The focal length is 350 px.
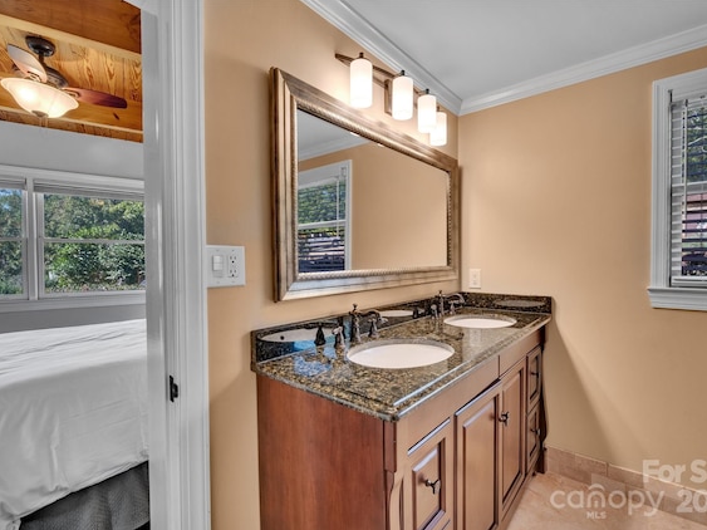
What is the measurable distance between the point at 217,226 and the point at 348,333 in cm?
65

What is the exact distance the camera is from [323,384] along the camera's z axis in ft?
3.16

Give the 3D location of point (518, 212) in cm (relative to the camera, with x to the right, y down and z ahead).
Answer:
(99, -31, 208)

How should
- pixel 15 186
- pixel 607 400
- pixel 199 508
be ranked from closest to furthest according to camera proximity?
pixel 199 508
pixel 607 400
pixel 15 186

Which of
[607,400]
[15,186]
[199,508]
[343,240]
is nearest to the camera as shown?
[199,508]

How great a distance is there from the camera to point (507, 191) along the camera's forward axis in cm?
212

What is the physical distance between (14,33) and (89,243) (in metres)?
2.18

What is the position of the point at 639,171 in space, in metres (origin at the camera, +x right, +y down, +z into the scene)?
(1.43, -0.47, 1.70)

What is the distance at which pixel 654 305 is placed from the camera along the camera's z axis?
5.45 ft

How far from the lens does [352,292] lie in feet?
5.02

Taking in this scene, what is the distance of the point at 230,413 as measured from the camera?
1.11m

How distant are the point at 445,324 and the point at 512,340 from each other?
41cm

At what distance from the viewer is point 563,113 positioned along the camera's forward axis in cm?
192

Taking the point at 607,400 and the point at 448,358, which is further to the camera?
the point at 607,400

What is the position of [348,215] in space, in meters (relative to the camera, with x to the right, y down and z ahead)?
(-0.02, -0.22, 1.54)

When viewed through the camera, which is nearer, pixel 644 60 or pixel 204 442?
pixel 204 442

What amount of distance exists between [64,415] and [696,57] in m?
3.24

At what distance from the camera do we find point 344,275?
1487mm

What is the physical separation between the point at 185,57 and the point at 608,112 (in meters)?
1.98

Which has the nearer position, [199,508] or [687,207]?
[199,508]

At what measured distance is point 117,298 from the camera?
374cm

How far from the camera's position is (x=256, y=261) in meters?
1.18

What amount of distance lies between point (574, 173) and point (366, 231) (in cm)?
123
